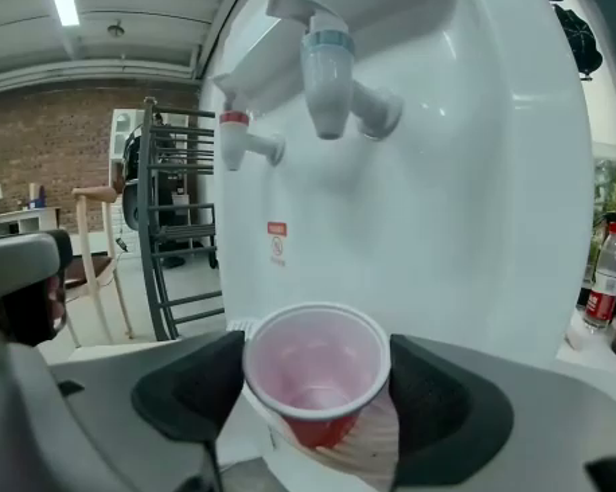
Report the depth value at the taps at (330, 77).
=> Depth: 0.069 m.
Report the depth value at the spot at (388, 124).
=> Depth: 0.098 m.
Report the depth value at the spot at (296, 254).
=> Depth: 0.179 m.
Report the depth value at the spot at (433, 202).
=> Depth: 0.088 m.
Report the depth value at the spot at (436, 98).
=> Depth: 0.074 m.
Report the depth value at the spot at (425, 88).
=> Depth: 0.076 m.
